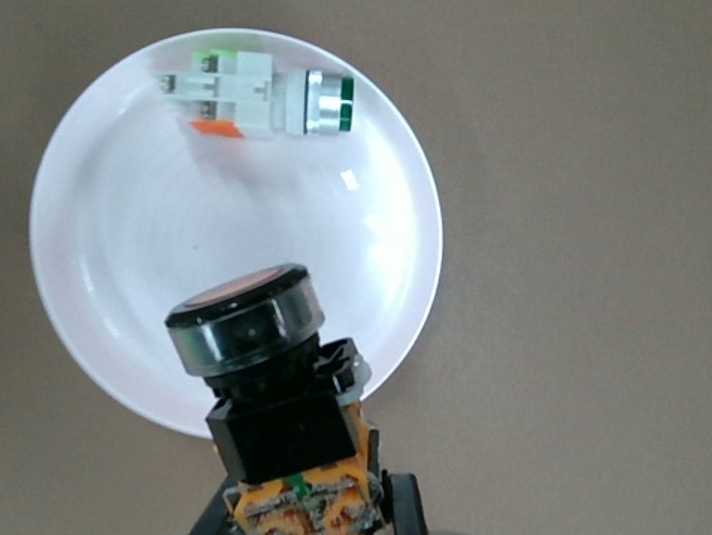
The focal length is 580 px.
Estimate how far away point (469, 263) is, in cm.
28.3
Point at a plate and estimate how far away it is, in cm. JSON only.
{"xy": [154, 209], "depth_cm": 27.2}
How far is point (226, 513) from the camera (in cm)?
13.7
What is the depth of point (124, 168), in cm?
26.7
